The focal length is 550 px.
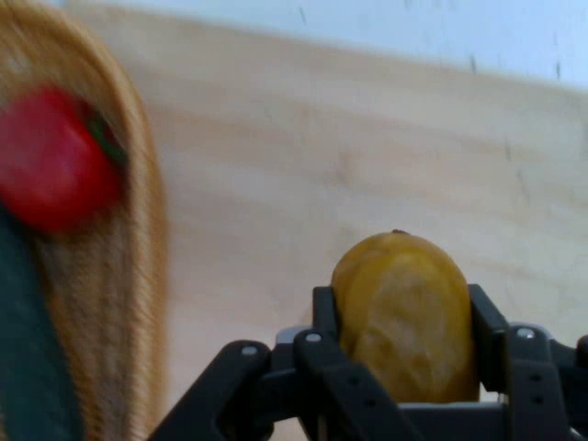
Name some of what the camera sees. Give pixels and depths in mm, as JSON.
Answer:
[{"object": "red fruit", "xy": [51, 156], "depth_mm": 307}]

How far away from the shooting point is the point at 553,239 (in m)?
0.317

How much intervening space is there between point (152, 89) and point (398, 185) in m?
0.183

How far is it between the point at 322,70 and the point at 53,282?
22.1cm

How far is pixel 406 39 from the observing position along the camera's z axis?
36.6cm

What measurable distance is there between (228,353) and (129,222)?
0.770 ft

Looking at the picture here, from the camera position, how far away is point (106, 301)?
0.338 metres

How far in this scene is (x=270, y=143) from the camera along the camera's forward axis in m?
0.363

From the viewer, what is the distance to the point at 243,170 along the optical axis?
0.360 metres

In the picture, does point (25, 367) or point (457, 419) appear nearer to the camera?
point (457, 419)

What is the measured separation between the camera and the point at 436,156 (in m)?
0.343

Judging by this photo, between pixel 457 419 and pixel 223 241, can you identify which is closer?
pixel 457 419

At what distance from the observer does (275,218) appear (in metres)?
0.346

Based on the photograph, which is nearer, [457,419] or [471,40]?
[457,419]

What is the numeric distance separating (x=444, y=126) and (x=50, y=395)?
26.9 cm

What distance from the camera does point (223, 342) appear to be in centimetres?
33.0

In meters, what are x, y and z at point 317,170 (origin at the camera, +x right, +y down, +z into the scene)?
(0.014, -0.031, 0.352)

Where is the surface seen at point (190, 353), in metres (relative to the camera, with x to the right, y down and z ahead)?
(-0.062, 0.079, 0.331)
